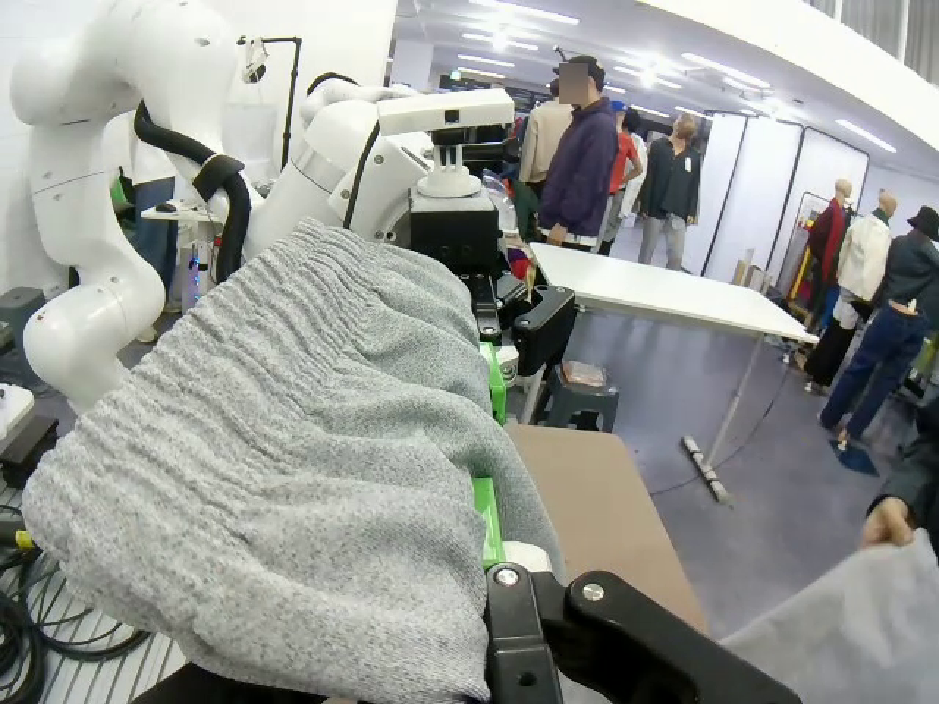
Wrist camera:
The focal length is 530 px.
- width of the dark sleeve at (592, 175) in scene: 0.2 m
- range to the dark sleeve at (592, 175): 2.4 m
